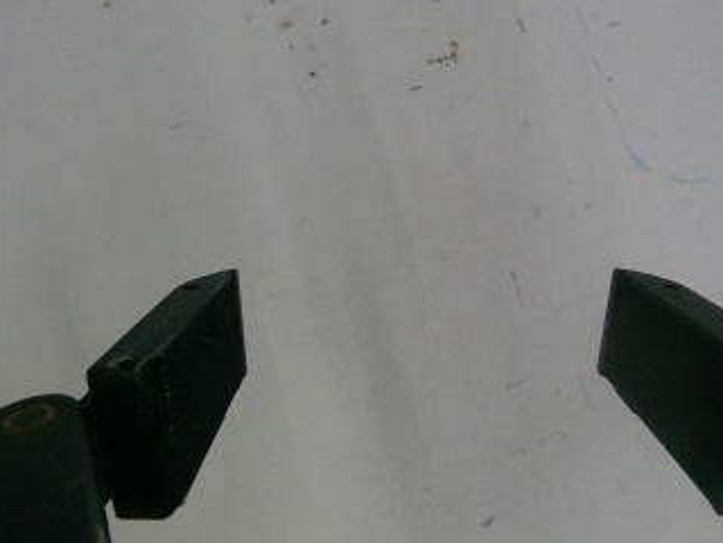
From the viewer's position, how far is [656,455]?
201 millimetres

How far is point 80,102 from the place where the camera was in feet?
0.63

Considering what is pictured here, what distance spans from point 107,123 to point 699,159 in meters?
0.24

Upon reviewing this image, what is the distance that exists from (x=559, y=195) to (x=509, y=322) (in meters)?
0.06

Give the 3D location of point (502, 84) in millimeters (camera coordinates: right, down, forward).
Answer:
(58, -76, 199)

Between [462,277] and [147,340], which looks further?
[462,277]

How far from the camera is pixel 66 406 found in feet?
0.22

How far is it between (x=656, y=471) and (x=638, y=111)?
0.496ft

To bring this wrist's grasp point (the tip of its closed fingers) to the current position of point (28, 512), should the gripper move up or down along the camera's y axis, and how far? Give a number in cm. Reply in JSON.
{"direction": "down", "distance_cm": 1.7}

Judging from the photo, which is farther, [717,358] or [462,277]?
[462,277]

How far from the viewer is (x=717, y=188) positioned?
0.20 m

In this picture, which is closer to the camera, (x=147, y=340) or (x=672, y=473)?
(x=147, y=340)

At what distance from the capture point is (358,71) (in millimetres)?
196

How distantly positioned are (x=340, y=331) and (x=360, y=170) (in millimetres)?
64

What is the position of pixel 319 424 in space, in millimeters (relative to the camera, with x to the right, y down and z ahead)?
(-16, 61, 196)

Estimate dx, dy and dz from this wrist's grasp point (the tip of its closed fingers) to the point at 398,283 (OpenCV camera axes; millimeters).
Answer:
(3, -1, 85)

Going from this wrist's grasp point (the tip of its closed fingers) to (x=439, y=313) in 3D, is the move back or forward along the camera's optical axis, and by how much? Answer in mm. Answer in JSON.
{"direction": "forward", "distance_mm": 86}

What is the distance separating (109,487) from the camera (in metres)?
0.07

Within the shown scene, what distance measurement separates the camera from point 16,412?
0.07 meters

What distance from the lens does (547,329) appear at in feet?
0.65

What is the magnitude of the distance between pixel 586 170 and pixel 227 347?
169 millimetres

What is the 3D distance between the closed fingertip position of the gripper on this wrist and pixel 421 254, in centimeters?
8.7

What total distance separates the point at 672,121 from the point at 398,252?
12.9 cm

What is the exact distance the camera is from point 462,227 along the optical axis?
7.80 inches

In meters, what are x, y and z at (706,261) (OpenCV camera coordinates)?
(0.146, -0.004, 0.202)
